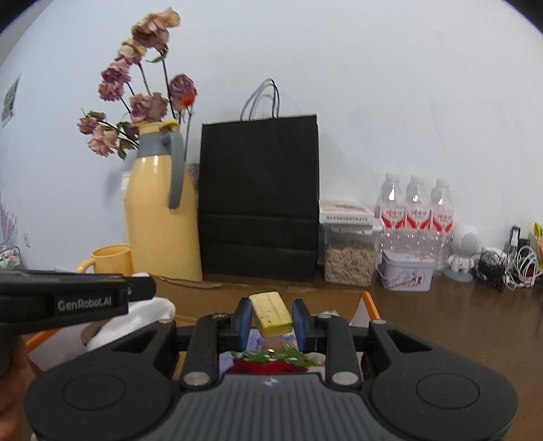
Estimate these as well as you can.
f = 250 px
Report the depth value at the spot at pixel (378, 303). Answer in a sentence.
The spot at pixel (378, 303) has a depth from the camera of 397 mm.
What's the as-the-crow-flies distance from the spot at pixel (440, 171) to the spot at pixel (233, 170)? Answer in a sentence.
The spot at pixel (233, 170) lies at a distance from the spot at pixel (440, 171) of about 475 mm.
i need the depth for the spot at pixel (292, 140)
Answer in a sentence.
Looking through the camera, the spot at pixel (292, 140) is about 440 mm away.
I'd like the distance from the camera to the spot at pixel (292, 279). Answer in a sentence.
Measured from the camera, the spot at pixel (292, 279) is 503 mm away.
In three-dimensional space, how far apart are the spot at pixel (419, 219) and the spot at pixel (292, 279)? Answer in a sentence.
distance from the spot at pixel (419, 219) to the spot at pixel (292, 279) is roughly 304 mm
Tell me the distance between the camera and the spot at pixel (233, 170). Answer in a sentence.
The spot at pixel (233, 170) appears at a camera distance of 491 mm.
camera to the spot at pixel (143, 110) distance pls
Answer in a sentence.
Relative to the camera, the spot at pixel (143, 110) sits at a depth of 387 mm.
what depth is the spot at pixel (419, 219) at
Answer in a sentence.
The distance from the camera to the spot at pixel (419, 219) is 476 mm.
